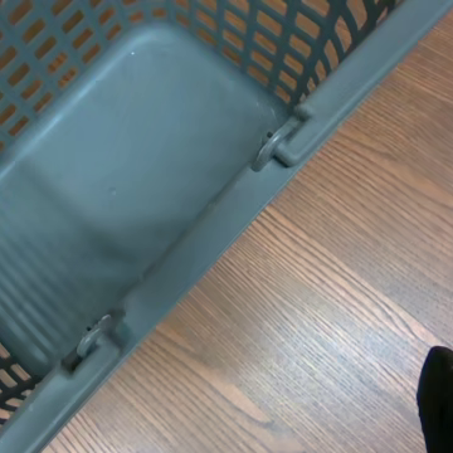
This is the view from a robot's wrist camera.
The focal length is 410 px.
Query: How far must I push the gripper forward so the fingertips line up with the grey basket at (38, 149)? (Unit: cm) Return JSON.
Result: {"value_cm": 37}
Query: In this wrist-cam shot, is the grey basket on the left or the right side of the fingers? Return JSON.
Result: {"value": "left"}
